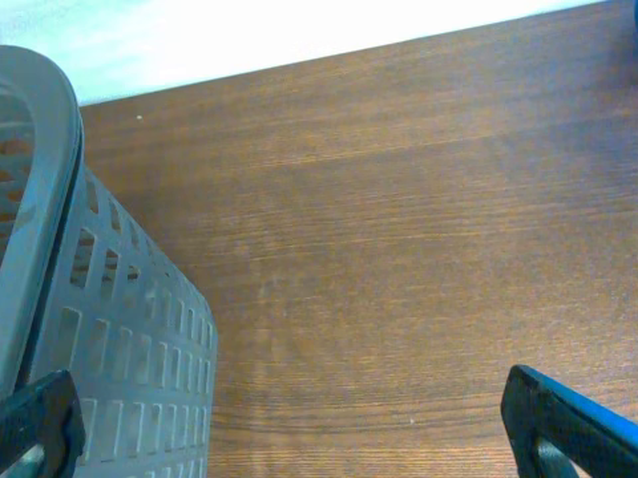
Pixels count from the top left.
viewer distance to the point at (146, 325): 10 inches
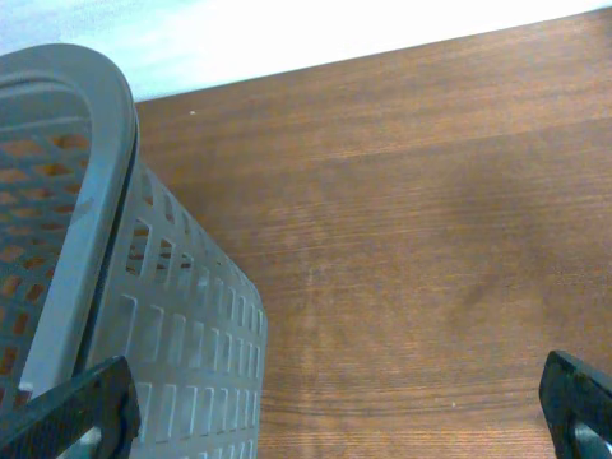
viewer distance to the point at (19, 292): 18 inches
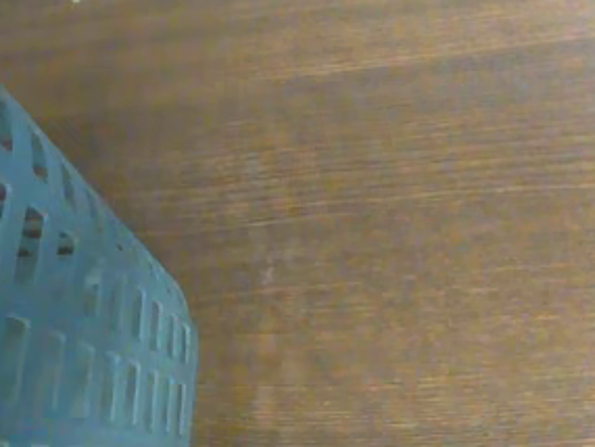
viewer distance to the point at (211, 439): 16 inches
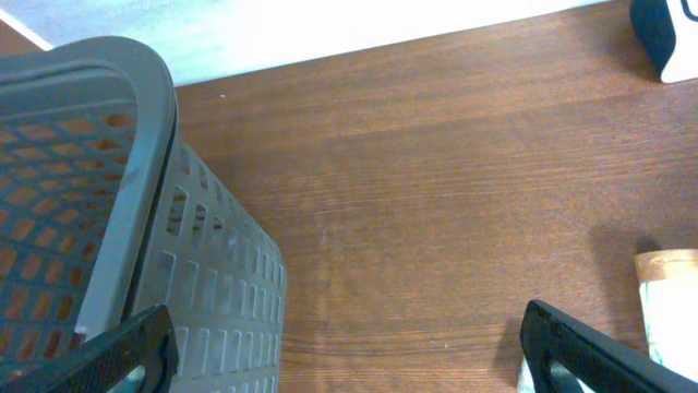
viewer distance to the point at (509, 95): 18 inches
